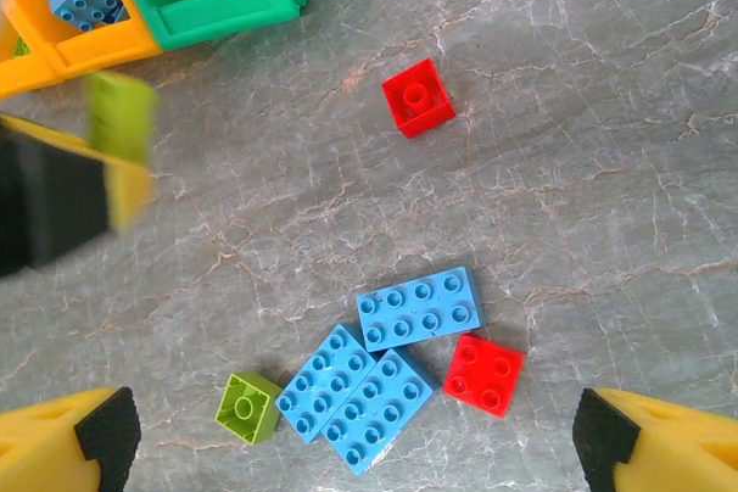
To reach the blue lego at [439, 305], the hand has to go right.
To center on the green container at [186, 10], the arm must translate left.
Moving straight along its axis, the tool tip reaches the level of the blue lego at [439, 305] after 5.4 inches.
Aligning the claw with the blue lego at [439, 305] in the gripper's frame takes 1.7 inches right and 2.8 inches down.
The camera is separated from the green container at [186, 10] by 13.0 inches.
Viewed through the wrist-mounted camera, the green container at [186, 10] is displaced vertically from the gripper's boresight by 2.6 inches up.
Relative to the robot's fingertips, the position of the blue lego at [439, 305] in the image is higher.
